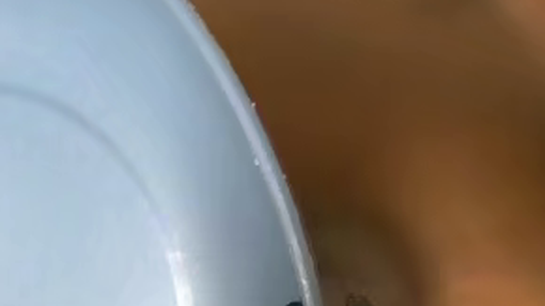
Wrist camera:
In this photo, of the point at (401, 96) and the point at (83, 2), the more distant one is the point at (401, 96).
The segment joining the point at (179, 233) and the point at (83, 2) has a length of 53 mm.
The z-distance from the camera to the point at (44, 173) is 139 mm.
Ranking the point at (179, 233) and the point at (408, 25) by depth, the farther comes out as the point at (408, 25).
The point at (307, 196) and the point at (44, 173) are 140 mm apart.
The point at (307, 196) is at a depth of 263 mm.
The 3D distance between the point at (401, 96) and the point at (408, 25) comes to 35 mm.
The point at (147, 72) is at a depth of 130 mm.
